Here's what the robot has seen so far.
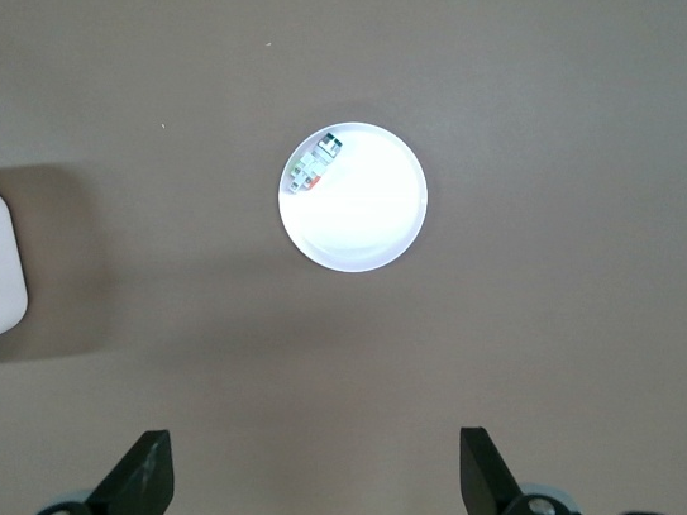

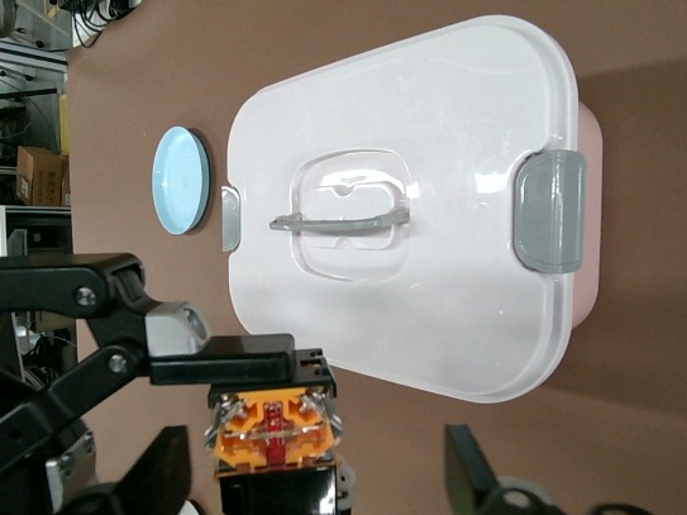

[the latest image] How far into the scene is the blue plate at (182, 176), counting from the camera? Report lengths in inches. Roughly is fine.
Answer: Its depth is about 33 inches.
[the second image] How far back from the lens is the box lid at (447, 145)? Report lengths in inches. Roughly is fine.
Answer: That's 12 inches.
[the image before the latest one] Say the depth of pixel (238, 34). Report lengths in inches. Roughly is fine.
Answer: About 24 inches.
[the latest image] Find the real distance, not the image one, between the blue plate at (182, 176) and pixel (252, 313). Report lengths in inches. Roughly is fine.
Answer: Approximately 19 inches.
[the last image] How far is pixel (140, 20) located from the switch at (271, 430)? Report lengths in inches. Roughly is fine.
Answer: I get 41 inches.
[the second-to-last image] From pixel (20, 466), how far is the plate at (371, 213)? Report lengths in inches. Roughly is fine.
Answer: About 24 inches apart.
